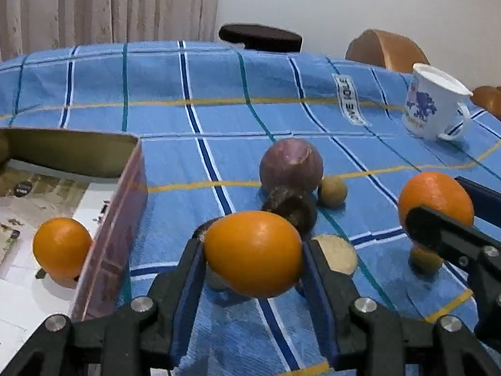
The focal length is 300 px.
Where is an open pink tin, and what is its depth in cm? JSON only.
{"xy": [113, 225], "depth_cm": 14.3}
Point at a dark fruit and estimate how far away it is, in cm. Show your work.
Location: (291, 208)
Edges: (271, 191), (315, 222)
Apparent size = sqrt((315 - 271)^2 + (222 - 191)^2) = 54 px
Physical size: about 3.8 cm
Distance from the camera = focal length * physical size / apparent size = 300 * 3.8 / 54 = 21.1 cm
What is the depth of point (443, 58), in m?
2.166
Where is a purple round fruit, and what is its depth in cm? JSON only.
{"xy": [291, 165], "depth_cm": 21.1}
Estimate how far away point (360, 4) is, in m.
2.119
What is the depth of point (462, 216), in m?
0.120
